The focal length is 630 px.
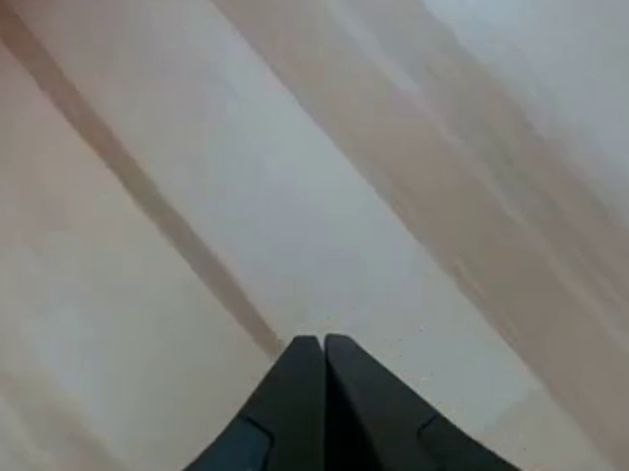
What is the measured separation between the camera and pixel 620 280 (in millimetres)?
144

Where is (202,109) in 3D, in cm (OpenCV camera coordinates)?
(-2.6, -2.9, 14.5)

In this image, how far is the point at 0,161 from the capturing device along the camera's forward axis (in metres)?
0.15

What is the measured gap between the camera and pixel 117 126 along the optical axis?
5.72 inches

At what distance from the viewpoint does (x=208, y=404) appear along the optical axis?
145 millimetres

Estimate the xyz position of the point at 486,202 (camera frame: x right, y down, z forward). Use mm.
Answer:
(38, -7, 144)

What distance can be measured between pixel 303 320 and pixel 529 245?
0.175 feet

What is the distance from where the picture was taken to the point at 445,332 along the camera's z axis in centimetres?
14.4

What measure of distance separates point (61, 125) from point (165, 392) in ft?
0.23

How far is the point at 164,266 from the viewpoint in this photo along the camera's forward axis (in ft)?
0.47

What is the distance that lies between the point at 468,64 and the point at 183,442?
0.11 m

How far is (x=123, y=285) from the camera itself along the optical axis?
0.14m

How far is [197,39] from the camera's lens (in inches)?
5.71

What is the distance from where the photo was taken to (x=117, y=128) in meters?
0.14

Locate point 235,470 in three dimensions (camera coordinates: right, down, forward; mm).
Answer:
(-8, 23, 60)

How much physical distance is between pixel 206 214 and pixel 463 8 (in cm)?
7.4

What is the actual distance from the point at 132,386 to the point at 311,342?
6.3 centimetres

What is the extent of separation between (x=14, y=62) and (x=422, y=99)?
9.7 cm
